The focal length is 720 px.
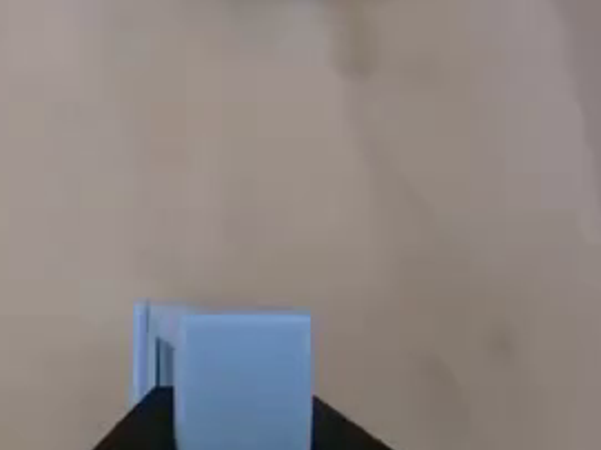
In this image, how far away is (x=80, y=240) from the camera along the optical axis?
0.167 meters

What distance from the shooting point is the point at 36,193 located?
16.8 cm

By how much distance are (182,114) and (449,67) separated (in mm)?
61

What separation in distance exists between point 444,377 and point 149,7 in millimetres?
111

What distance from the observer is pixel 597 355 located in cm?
17.0

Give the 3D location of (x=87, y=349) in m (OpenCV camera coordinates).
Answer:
(-0.051, 0.029, 0.164)

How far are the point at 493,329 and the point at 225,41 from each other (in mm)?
90

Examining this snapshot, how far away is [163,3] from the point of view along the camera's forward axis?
175 millimetres

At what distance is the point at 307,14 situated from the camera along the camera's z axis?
176mm

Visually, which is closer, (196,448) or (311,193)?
(196,448)

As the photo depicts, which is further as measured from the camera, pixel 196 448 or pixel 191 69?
pixel 191 69

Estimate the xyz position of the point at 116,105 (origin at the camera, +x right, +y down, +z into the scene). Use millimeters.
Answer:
(-45, -29, 172)

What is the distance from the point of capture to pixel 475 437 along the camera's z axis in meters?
0.166

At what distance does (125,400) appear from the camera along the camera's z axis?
0.164 meters

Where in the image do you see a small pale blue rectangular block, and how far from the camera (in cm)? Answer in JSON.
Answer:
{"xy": [238, 446], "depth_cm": 7.9}

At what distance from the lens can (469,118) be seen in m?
0.175

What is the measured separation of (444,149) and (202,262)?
6.0cm
